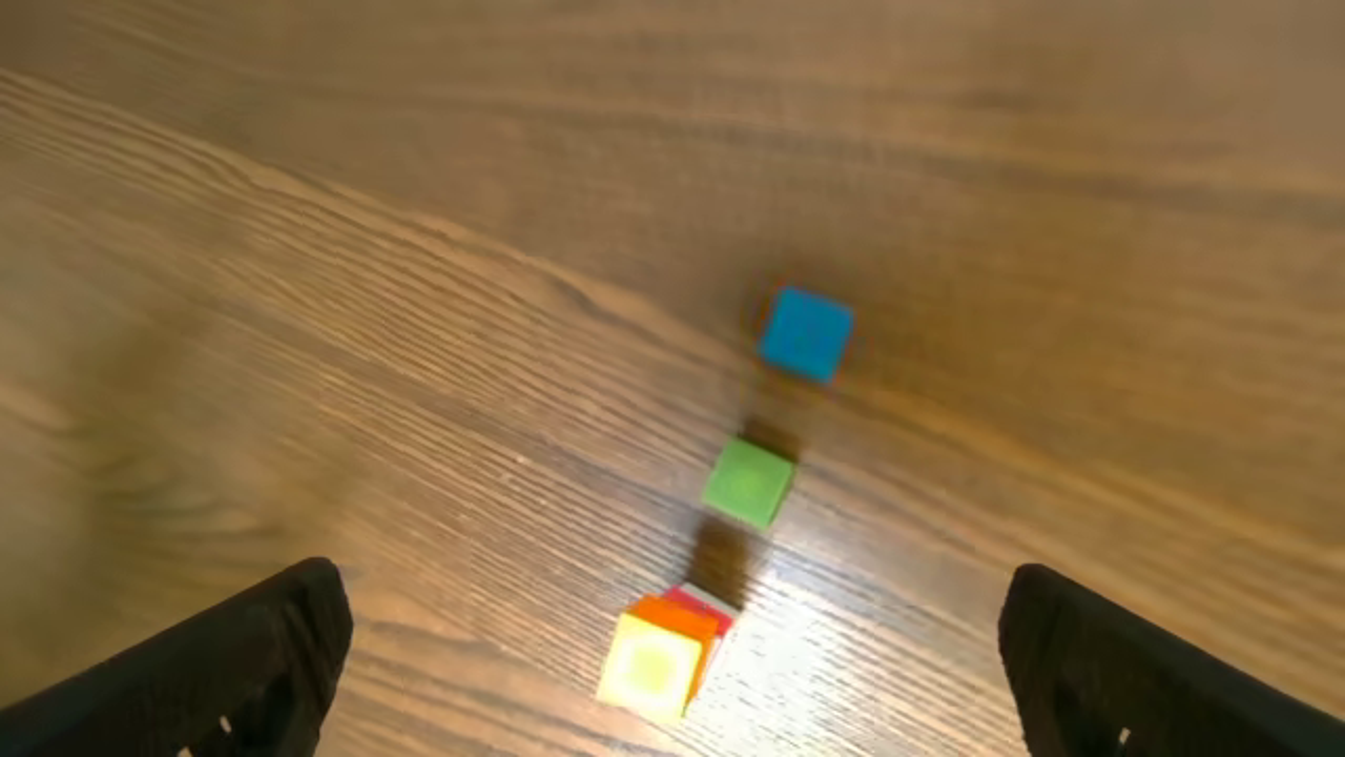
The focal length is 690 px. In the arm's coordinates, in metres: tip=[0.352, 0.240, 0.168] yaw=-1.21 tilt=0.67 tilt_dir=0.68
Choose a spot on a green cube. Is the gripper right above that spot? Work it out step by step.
Green cube: at (749, 482)
Going straight down, the gripper lands at: (783, 525)
Gap right in the image ≈ -0.010 m
Gap up in the image ≈ 0.017 m
Image right, in the arm's axes = (cos(yaw), sin(yaw)) = (cos(-1.21), sin(-1.21)) = (0.353, -0.936)
Image up, in the arm's axes = (-sin(yaw), cos(yaw)) = (0.936, 0.353)
Move = gap right * image right + gap up * image up = -0.010 * (0.353, -0.936) + 0.017 * (0.936, 0.353) = (0.012, 0.015) m
Goal = tip + move = (0.352, 0.240) + (0.012, 0.015) = (0.364, 0.255) m
Length of the move = sqrt(0.012^2 + 0.015^2) = 0.019 m
Lined up (within 0.02 m)? 0.019 < 0.02, so yes
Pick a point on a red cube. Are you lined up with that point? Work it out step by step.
Red cube: at (711, 610)
Going straight down, the gripper lands at: (783, 525)
Gap right in the image ≈ -0.021 m
Gap up in the image ≈ -0.028 m
Image right, in the arm's axes = (cos(yaw), sin(yaw)) = (cos(-1.21), sin(-1.21)) = (0.353, -0.936)
Image up, in the arm's axes = (-sin(yaw), cos(yaw)) = (0.936, 0.353)
Move = gap right * image right + gap up * image up = -0.021 * (0.353, -0.936) + (-0.028) * (0.936, 0.353) = (-0.034, 0.010) m
Goal = tip + move = (0.352, 0.240) + (-0.034, 0.010) = (0.318, 0.250) m
Length of the move = sqrt((-0.034)^2 + 0.010^2) = 0.035 m
Lined up (within 0.02 m)? 0.035 >= 0.02, so no
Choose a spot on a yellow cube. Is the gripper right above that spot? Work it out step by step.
Yellow cube: at (650, 661)
Going straight down, the gripper lands at: (783, 525)
Gap right in the image ≈ -0.032 m
Gap up in the image ≈ -0.038 m
Image right, in the arm's axes = (cos(yaw), sin(yaw)) = (cos(-1.21), sin(-1.21)) = (0.353, -0.936)
Image up, in the arm's axes = (-sin(yaw), cos(yaw)) = (0.936, 0.353)
Move = gap right * image right + gap up * image up = -0.032 * (0.353, -0.936) + (-0.038) * (0.936, 0.353) = (-0.047, 0.017) m
Goal = tip + move = (0.352, 0.240) + (-0.047, 0.017) = (0.305, 0.257) m
Length of the move = sqrt((-0.047)^2 + 0.017^2) = 0.050 m
Lined up (within 0.02 m)? 0.050 >= 0.02, so no
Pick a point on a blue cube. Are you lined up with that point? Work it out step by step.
Blue cube: at (805, 333)
Going straight down, the gripper lands at: (783, 525)
Gap right in the image ≈ 0.011 m
Gap up in the image ≈ 0.072 m
Image right, in the arm's axes = (cos(yaw), sin(yaw)) = (cos(-1.21), sin(-1.21)) = (0.353, -0.936)
Image up, in the arm's axes = (-sin(yaw), cos(yaw)) = (0.936, 0.353)
Move = gap right * image right + gap up * image up = 0.011 * (0.353, -0.936) + 0.072 * (0.936, 0.353) = (0.071, 0.015) m
Goal = tip + move = (0.352, 0.240) + (0.071, 0.015) = (0.423, 0.255) m
Length of the move = sqrt(0.071^2 + 0.015^2) = 0.073 m
Lined up (within 0.02 m)? 0.073 >= 0.02, so no
